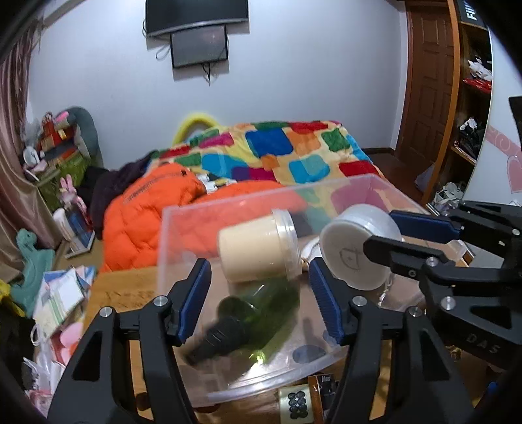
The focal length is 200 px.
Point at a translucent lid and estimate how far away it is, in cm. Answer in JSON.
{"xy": [288, 243], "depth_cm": 15.8}
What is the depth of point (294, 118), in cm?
159.9
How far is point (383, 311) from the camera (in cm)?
6.9
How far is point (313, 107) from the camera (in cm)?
157.2
